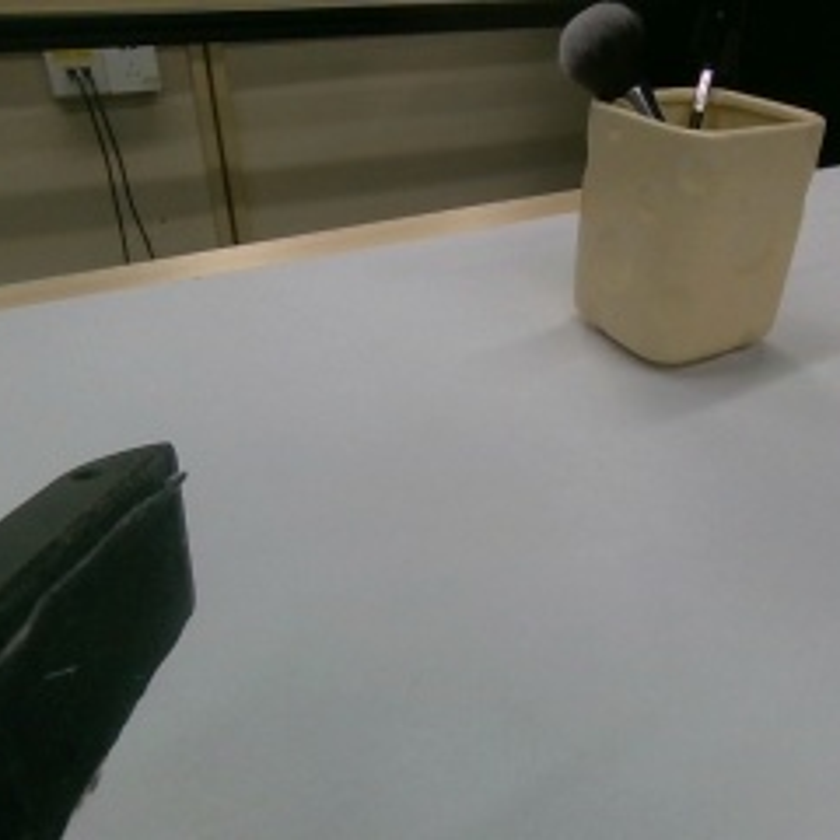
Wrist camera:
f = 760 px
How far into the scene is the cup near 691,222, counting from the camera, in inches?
12.3 inches, roughly.

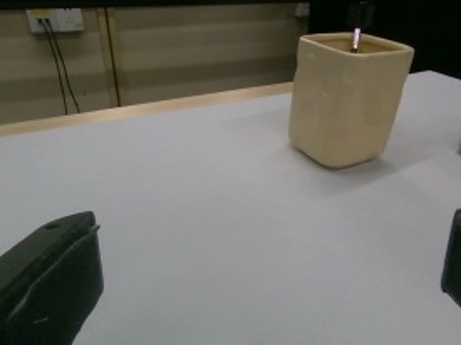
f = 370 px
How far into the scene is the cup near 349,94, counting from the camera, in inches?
11.9 inches, roughly.

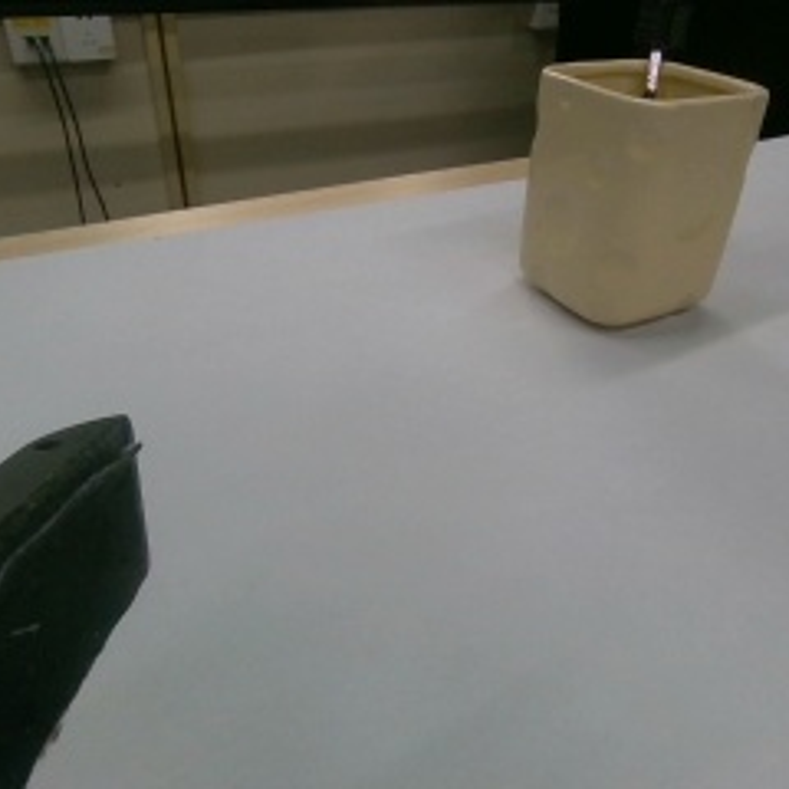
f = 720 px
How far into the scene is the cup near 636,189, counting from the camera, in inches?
12.0 inches, roughly.

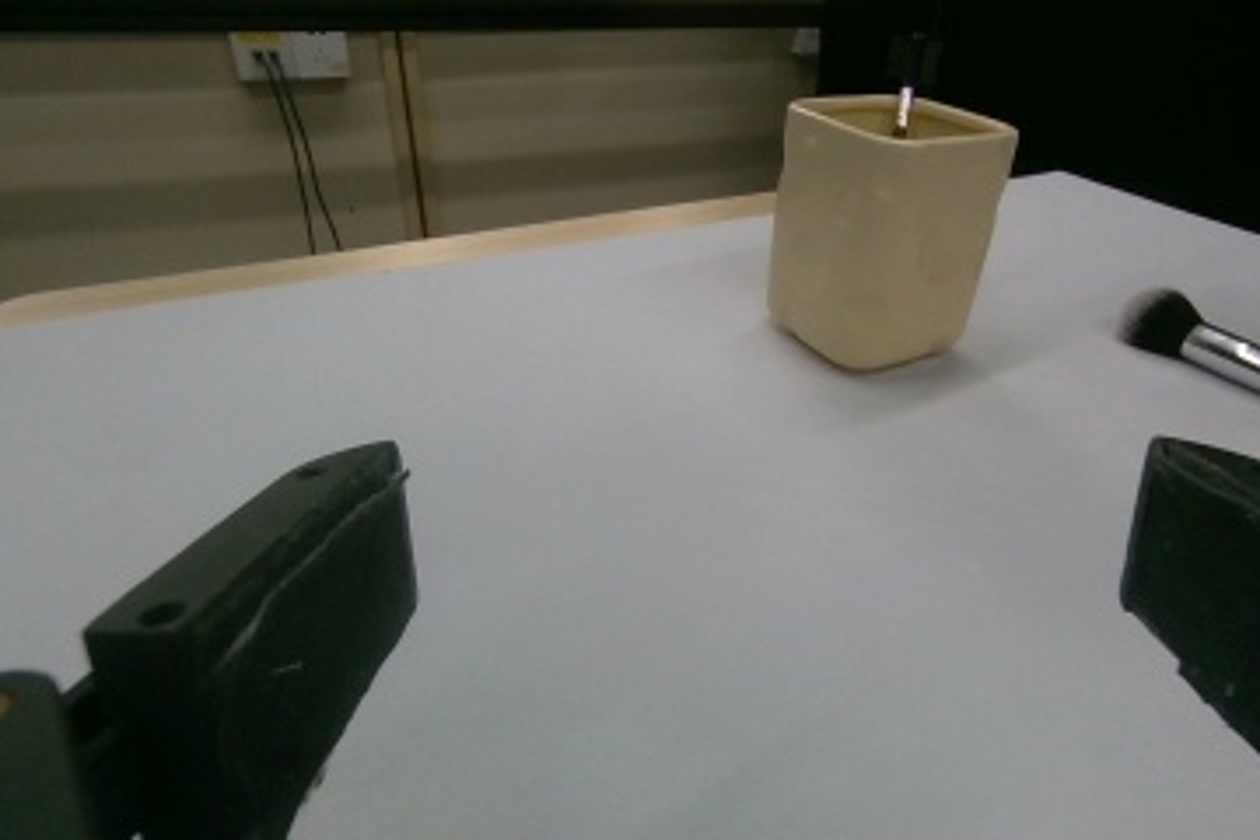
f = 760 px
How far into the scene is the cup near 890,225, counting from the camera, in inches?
12.3 inches, roughly.

